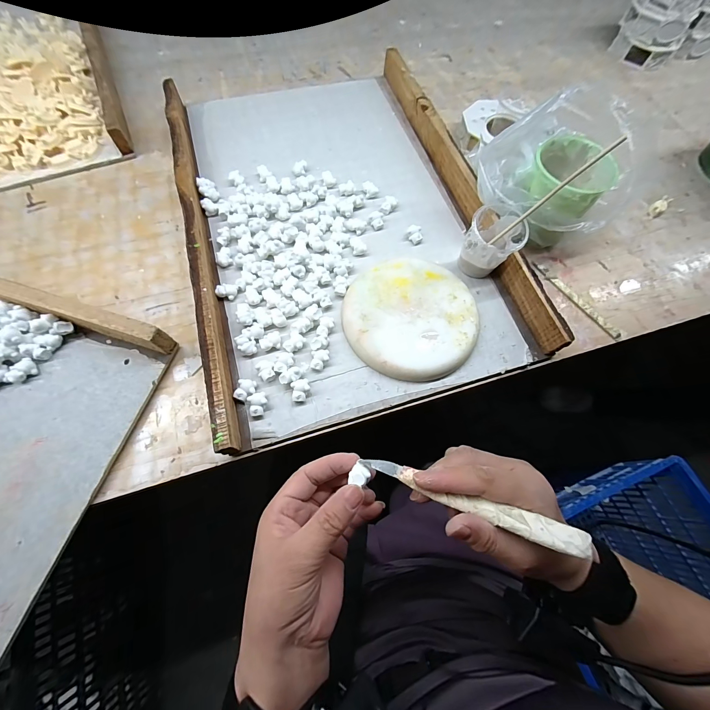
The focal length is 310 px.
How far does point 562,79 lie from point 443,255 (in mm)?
521

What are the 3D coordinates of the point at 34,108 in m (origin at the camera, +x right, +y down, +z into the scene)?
(-0.497, -0.381, 0.482)

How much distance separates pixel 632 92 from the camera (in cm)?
60.2

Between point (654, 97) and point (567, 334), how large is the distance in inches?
24.74

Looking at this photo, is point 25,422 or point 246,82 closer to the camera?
point 25,422

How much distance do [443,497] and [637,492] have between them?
1035mm

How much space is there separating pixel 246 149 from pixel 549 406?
124.8cm

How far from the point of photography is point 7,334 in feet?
1.10

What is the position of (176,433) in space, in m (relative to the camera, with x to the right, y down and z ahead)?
(-0.191, 0.084, 0.333)

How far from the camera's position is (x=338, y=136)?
20.10 inches

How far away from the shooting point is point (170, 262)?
416 mm

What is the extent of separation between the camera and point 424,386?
0.36m

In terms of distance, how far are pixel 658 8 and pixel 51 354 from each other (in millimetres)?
1133

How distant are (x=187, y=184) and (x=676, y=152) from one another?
0.81 m

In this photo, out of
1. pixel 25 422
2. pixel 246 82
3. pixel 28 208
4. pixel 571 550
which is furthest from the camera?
pixel 246 82

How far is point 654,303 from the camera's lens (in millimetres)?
431

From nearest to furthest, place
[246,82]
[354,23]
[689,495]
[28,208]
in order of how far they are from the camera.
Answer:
[28,208] → [246,82] → [354,23] → [689,495]

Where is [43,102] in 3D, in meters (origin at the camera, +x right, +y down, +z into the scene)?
(-0.488, -0.395, 0.487)

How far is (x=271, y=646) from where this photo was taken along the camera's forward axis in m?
0.18

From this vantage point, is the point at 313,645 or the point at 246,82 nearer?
the point at 313,645

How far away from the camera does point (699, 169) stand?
534 millimetres

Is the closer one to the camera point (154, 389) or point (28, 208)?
point (154, 389)

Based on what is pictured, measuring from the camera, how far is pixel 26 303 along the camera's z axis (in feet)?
1.11
